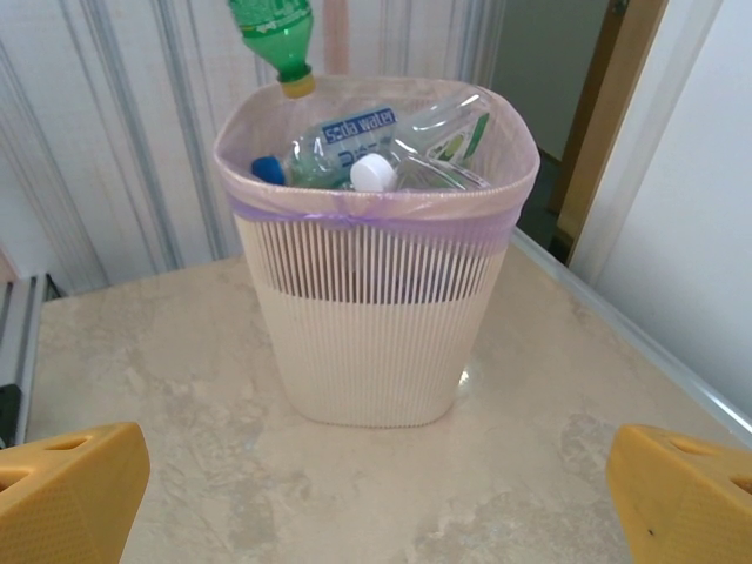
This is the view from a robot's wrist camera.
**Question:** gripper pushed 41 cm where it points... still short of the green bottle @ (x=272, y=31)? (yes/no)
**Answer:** no

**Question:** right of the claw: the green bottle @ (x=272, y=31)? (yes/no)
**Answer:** no

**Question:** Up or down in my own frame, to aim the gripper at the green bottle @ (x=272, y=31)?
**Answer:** up

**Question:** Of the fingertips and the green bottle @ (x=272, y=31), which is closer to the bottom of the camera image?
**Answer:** the fingertips

